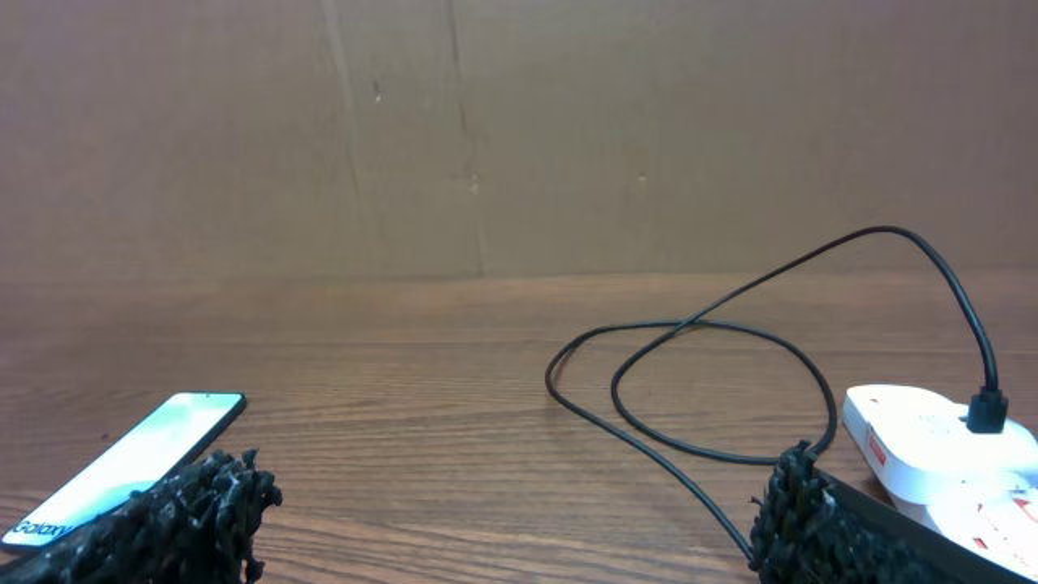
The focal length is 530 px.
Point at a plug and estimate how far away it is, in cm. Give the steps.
Pixel: (990, 406)
Opposite edges: (986, 388), (986, 432)
Apparent size = 432 − 388 = 44 px
Physical size ≈ 2.3 cm
Depth = focal length × physical size / apparent size = 530 × 2.3 / 44 = 27.7 cm
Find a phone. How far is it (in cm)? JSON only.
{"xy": [171, 437], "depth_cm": 40.9}
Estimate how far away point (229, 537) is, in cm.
8.5
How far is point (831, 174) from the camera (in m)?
0.538
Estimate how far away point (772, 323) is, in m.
0.483
